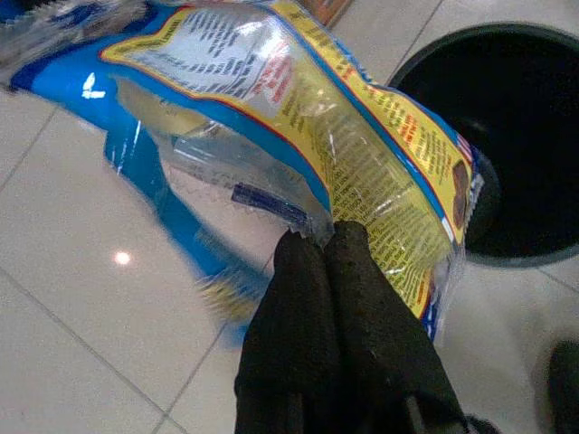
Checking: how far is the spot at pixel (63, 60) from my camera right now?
Approx. 4.4 inches.
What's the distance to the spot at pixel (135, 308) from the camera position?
Approx. 26.9 inches.
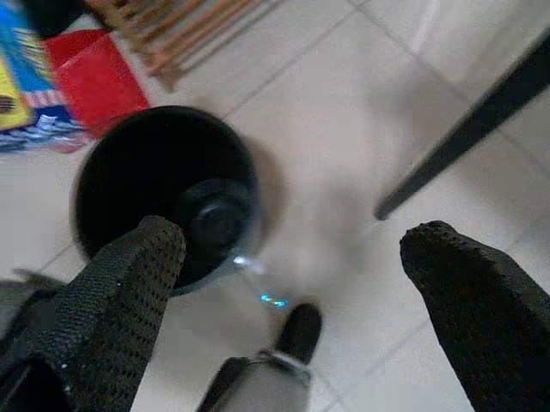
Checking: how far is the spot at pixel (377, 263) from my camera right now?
Approx. 25.5 inches.
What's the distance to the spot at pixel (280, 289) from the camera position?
Approx. 26.2 inches.
